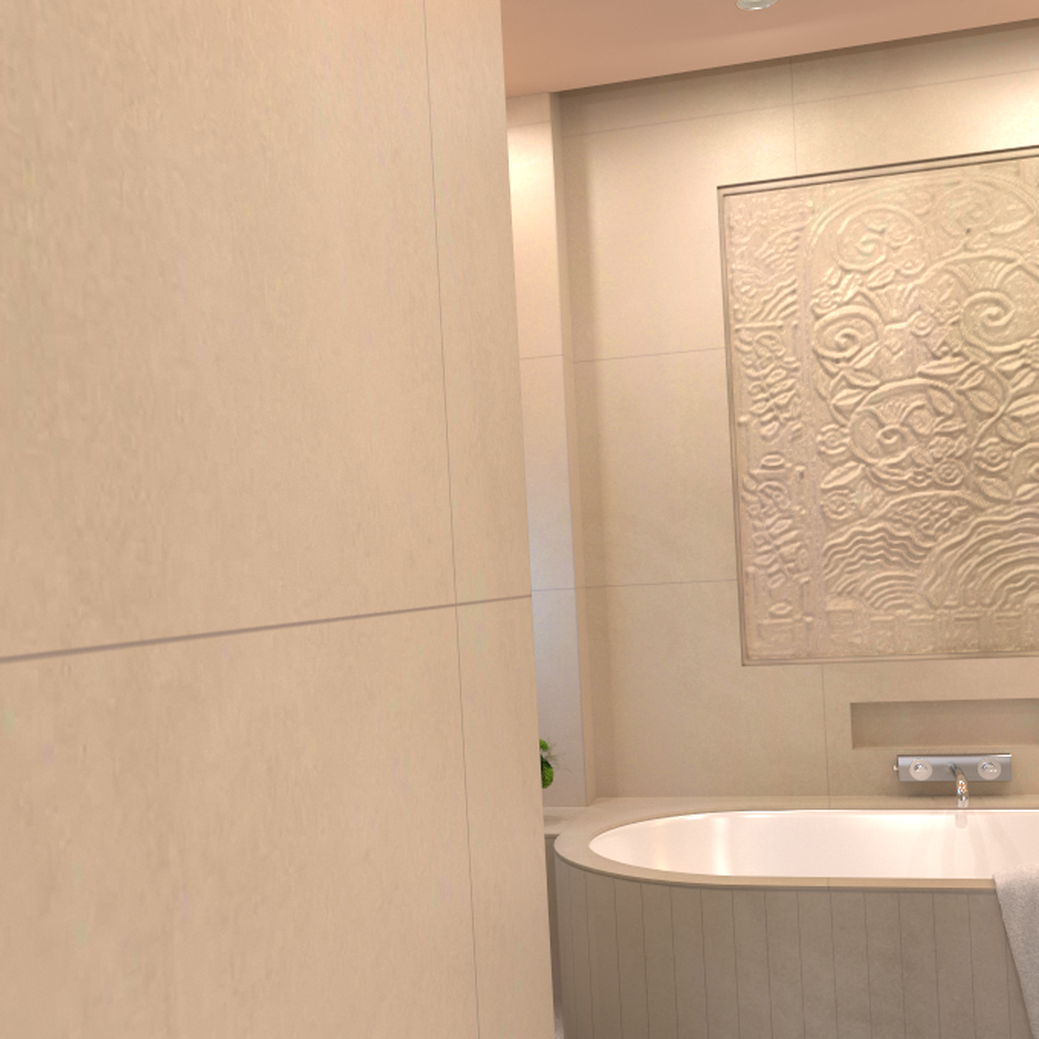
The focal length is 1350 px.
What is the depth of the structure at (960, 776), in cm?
347.3
